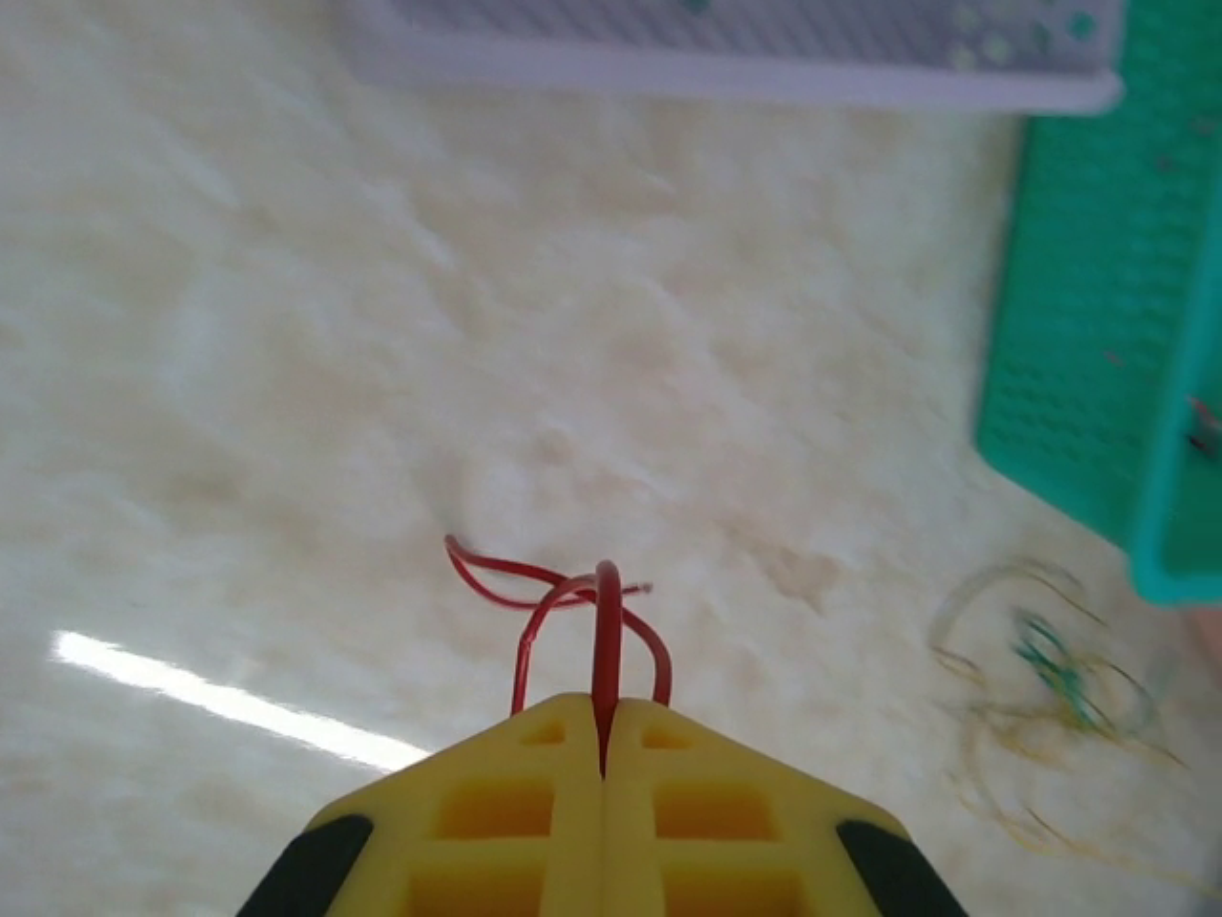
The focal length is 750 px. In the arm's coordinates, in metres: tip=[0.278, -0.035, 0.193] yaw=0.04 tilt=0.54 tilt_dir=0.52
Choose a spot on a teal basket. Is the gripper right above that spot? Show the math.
Teal basket: pixel (1100, 409)
Going straight down, the gripper lands at: (351, 464)
Gap right in the image ~ 0.283 m
Gap up in the image ~ 0.012 m
Image right, in the arm's axes = (cos(yaw), sin(yaw)) = (cos(0.04), sin(0.04)) = (0.999, 0.040)
Image up, in the arm's axes = (-sin(yaw), cos(yaw)) = (-0.040, 0.999)
Move = gap right * image right + gap up * image up = 0.283 * (0.999, 0.040) + 0.012 * (-0.040, 0.999) = (0.282, 0.023) m
Target = tip + move = (0.278, -0.035) + (0.282, 0.023) = (0.560, -0.012) m
Distance to move = sqrt(0.282**2 + 0.023**2) = 0.283 m
Lined up (within 0.02 m)? 0.283 >= 0.02, so no
